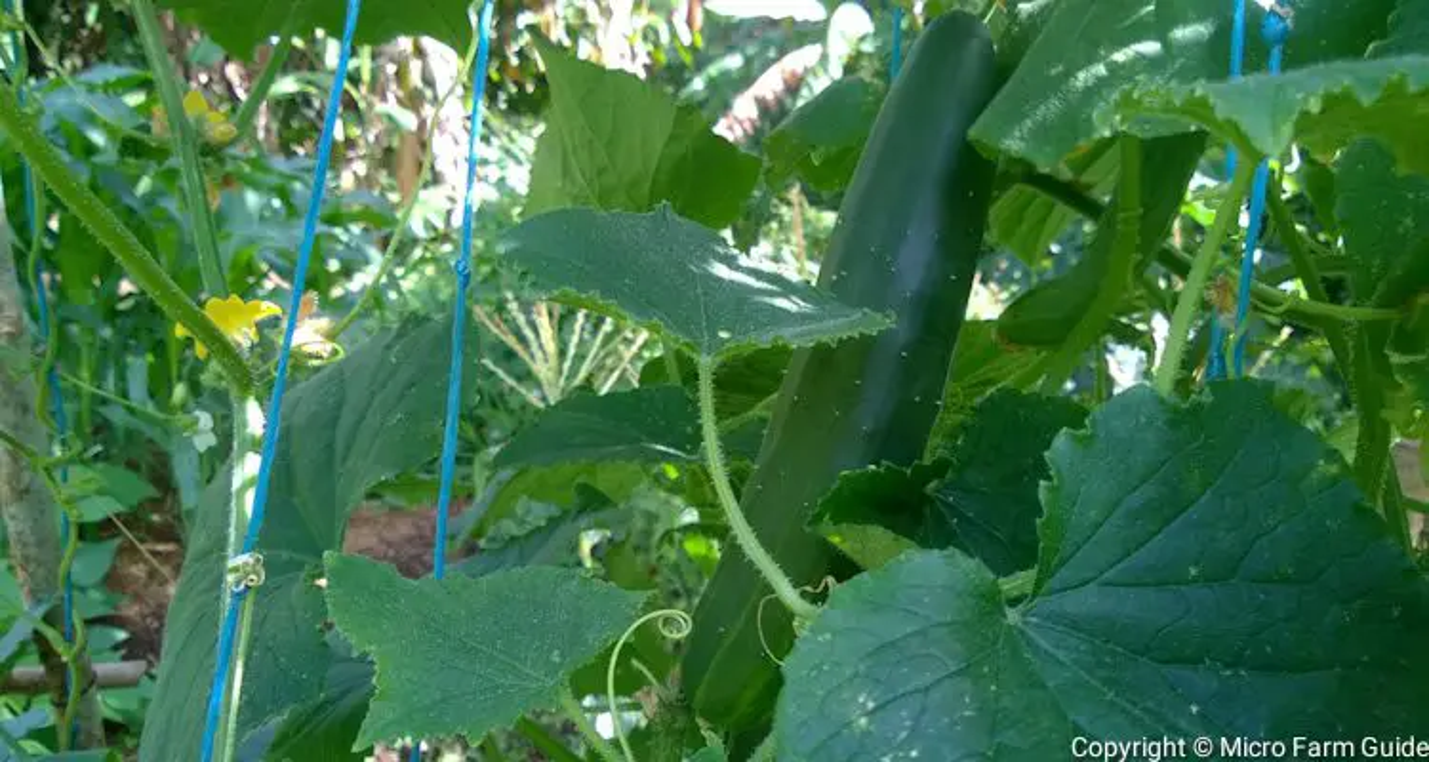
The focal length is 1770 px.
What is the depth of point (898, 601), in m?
0.38
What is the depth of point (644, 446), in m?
0.55
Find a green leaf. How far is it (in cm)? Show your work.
Position in the image: (675, 282)
Edges: (507, 233), (881, 328)
Size in the image = sqrt((881 - 507)^2 + (328 - 233)^2) = 386 px
Real size: about 10.4 cm
Depth = focal length * real size / size in the image = 1770 * 10.4 / 386 = 47.7 cm
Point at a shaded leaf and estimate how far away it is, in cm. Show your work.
Position in the image: (298, 530)
Edges: (164, 759), (431, 324)
Size in the image = sqrt((431 - 164)^2 + (759 - 324)^2) = 510 px
Real size: about 15.4 cm
Depth = focal length * real size / size in the image = 1770 * 15.4 / 510 = 53.4 cm
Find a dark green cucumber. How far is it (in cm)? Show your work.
Position in the image: (867, 374)
Edges: (719, 722), (982, 25)
Size in the image = sqrt((982 - 719)^2 + (722 - 25)^2) = 745 px
Real size: about 21.5 cm
Depth = focal length * real size / size in the image = 1770 * 21.5 / 745 = 51.1 cm
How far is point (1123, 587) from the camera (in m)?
0.40
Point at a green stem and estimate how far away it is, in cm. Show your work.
Position in the image: (404, 218)
Edges: (336, 340), (473, 42)
Size in the image = sqrt((473 - 336)^2 + (340 - 42)^2) = 328 px
Real size: about 9.7 cm
Depth = focal length * real size / size in the image = 1770 * 9.7 / 328 = 52.3 cm
